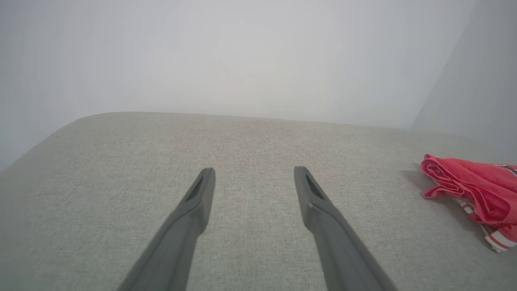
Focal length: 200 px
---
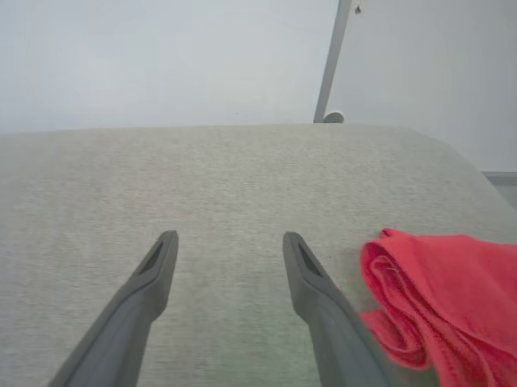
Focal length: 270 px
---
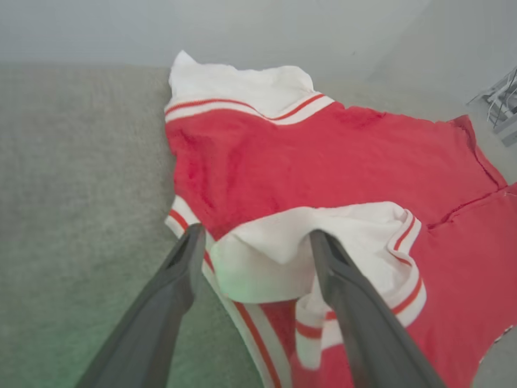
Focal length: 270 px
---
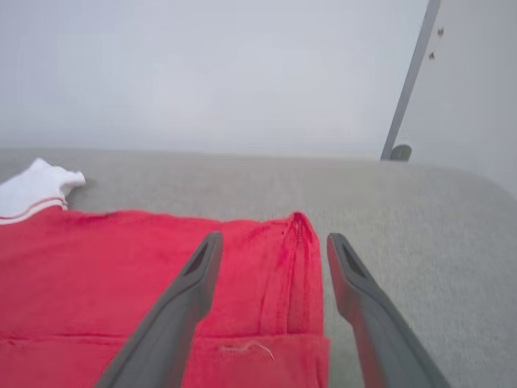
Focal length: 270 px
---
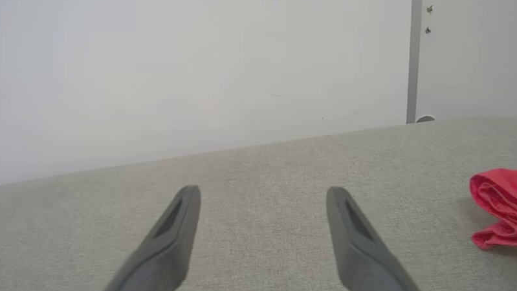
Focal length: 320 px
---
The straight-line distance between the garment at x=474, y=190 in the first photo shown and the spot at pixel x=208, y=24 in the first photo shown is 615 millimeters.
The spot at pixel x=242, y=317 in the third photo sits 143 millimeters from the camera.
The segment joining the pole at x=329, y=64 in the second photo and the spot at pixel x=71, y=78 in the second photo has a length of 437 millimeters.
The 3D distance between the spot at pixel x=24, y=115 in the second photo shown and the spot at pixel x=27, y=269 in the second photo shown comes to 427 millimeters.
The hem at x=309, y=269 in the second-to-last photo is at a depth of 225 millimeters.
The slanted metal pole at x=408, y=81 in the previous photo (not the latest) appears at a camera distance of 434 millimeters.
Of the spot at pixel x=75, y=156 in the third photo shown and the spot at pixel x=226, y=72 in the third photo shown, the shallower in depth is the spot at pixel x=75, y=156 in the third photo shown.
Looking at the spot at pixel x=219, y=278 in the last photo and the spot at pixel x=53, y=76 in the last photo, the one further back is the spot at pixel x=53, y=76 in the last photo.
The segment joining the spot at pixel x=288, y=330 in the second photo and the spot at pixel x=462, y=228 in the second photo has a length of 180 millimeters.
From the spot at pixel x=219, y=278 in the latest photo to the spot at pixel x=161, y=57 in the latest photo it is 457 millimeters.
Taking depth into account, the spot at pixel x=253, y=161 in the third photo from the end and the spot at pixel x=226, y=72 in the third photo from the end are 114 millimeters apart.
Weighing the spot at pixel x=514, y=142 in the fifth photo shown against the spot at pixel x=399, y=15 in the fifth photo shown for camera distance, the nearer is the spot at pixel x=514, y=142 in the fifth photo shown.
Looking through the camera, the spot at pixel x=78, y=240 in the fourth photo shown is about 268 millimeters away.
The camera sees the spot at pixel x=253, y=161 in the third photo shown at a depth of 207 millimeters.
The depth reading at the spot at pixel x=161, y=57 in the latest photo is 597 millimeters.
